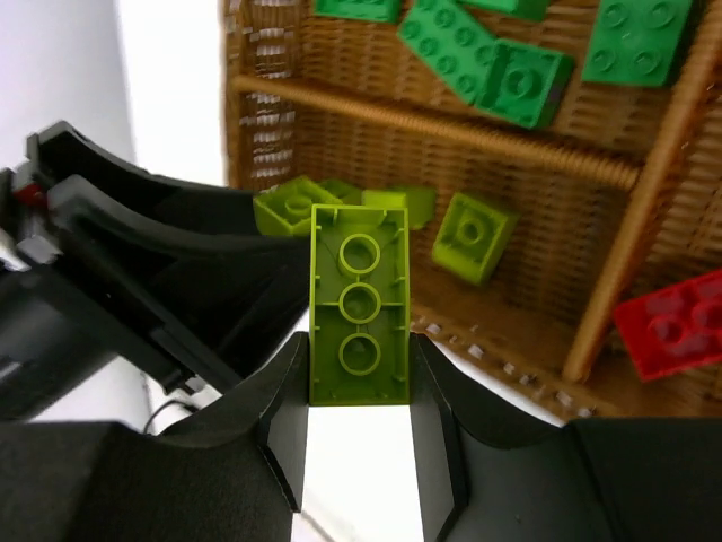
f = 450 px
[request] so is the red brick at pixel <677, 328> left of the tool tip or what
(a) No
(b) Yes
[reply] (a) No
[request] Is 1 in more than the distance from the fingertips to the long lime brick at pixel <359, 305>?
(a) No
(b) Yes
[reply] (b) Yes
